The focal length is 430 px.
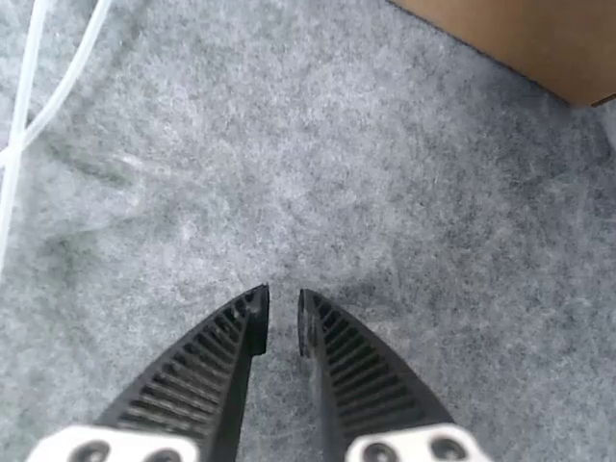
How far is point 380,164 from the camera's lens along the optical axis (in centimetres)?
15.0

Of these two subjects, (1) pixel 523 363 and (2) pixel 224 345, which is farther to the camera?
(1) pixel 523 363

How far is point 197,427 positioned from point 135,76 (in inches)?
4.33

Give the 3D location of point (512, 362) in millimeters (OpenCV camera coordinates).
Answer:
(69, 46, 152)

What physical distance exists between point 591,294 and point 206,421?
144 millimetres

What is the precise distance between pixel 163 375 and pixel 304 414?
2.29 inches

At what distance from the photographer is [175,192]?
0.138 m

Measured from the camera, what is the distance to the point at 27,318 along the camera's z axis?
0.126 meters

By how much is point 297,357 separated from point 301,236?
3.9 centimetres

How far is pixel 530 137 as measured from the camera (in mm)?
161

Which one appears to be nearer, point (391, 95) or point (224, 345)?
point (224, 345)

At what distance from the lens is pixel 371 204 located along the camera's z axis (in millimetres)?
148

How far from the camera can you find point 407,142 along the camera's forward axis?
152 millimetres

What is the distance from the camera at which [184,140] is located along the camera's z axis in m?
0.140

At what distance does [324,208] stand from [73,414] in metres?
0.097

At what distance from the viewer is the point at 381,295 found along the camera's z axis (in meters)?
0.146

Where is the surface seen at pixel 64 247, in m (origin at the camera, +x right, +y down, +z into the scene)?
(-0.075, 0.005, 0.130)

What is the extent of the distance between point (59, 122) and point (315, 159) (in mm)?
80

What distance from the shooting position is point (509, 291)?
0.505 feet

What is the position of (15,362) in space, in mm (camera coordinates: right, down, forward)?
(-86, 38, 125)

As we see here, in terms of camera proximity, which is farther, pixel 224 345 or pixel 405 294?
pixel 405 294
